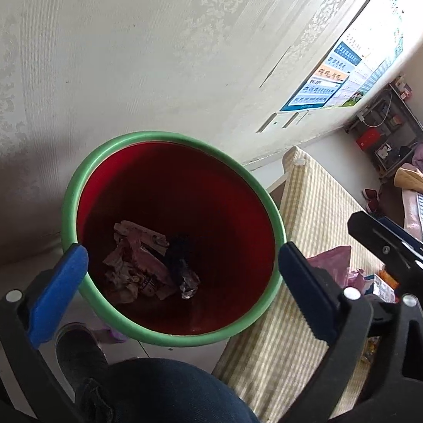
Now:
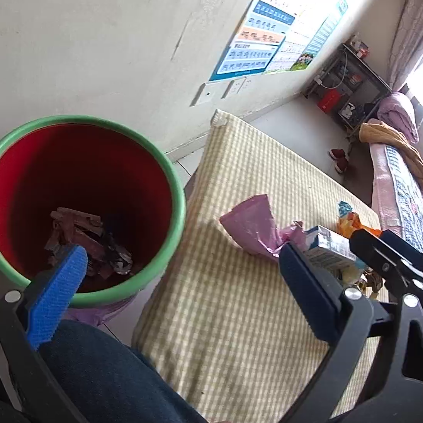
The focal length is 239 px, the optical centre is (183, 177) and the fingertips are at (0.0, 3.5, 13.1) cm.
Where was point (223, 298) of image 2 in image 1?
[297, 334]
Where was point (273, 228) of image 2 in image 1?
[346, 275]
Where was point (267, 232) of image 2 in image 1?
[342, 279]
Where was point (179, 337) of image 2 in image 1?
[261, 370]
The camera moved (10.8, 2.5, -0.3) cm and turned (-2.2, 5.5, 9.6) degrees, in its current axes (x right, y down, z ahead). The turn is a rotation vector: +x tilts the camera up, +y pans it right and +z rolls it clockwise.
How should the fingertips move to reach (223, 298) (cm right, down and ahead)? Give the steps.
In image 1: (297, 334)
Lens distortion: too large to triangulate
Depth by eye ≈ 25.9 cm
Right of the camera ≈ 4.8 cm
Down from the camera ≈ 14.6 cm
From the fingertips = (right, down, depth) - fingertips = (4.8, 14.6, 25.9) - (0.0, 3.5, 13.1) = (4.8, 11.1, 12.8) cm
If I closed now, would that point be between the fingertips? no
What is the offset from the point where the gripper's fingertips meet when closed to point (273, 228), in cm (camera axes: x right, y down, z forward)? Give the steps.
In image 1: (346, 275)
Lens distortion: too large to triangulate
Depth by eye ≈ 28.8 cm
Right of the camera ≈ 11.5 cm
Down from the camera ≈ 6.5 cm
From the fingertips = (right, down, depth) - fingertips = (11.5, 6.5, 28.8) - (0.0, 3.5, 13.1) = (11.5, 3.0, 15.7) cm
If I closed now, would that point be between the fingertips? no
